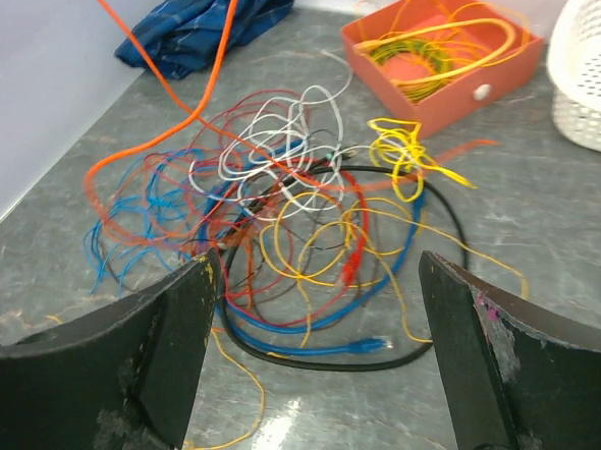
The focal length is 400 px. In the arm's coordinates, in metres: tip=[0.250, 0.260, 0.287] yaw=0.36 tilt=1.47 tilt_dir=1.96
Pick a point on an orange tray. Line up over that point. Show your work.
Orange tray: pixel (460, 98)
Going straight down, the gripper lands at: (378, 389)
Gap right in the picture ≈ 0.129 m
Gap up in the picture ≈ 0.316 m
Picture right, in the arm's axes = (cos(yaw), sin(yaw)) = (cos(0.36), sin(0.36)) = (0.936, 0.352)
Picture up, in the arm's axes = (-sin(yaw), cos(yaw)) = (-0.352, 0.936)
Move = gap right * picture right + gap up * picture up = 0.129 * (0.936, 0.352) + 0.316 * (-0.352, 0.936) = (0.010, 0.341) m
Goal = tip + move = (0.250, 0.260) + (0.010, 0.341) = (0.260, 0.601) m
Length of the move = sqrt(0.010^2 + 0.341^2) = 0.341 m
Lined up before moving (within 0.02 m)? 0.341 >= 0.02, so no
